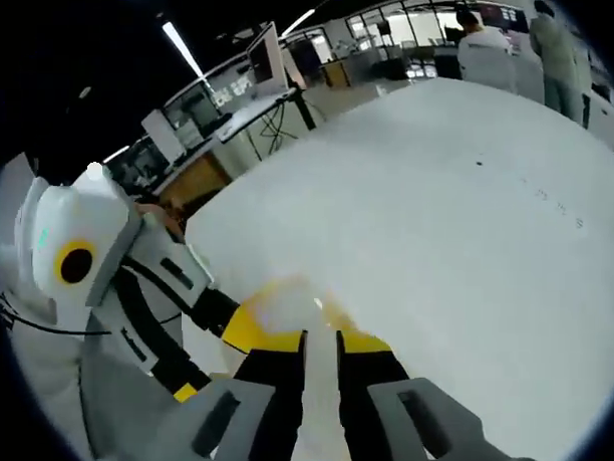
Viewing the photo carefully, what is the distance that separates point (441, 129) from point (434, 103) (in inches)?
7.88

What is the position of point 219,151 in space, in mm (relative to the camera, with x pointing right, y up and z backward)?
(-912, 821, -1962)

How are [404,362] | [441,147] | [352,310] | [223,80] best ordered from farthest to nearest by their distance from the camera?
[223,80], [441,147], [352,310], [404,362]

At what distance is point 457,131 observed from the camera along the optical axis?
0.34 meters

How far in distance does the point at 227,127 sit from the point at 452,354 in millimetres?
806

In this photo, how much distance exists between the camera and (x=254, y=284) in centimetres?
30.4

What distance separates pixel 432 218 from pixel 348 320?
0.555 ft

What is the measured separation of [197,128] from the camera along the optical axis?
4190 millimetres

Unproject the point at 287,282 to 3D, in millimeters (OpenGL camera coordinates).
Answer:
(-27, -70, -280)

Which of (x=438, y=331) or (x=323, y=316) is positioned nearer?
(x=438, y=331)

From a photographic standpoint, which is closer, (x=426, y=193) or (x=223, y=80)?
(x=426, y=193)

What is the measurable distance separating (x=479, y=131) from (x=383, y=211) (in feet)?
1.08

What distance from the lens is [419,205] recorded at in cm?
26.7

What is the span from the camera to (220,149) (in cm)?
197.1

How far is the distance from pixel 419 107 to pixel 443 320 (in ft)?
1.91

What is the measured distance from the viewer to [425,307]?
18.1 cm

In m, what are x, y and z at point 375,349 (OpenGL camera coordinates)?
(0.032, -0.056, -0.086)

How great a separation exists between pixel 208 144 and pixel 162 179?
58.8 cm

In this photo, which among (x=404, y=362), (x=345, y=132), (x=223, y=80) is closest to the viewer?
(x=404, y=362)

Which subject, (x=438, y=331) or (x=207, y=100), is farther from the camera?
(x=207, y=100)

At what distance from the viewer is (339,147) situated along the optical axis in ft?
1.57

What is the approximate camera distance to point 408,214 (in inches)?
10.48

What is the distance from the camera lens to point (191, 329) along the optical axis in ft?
0.98
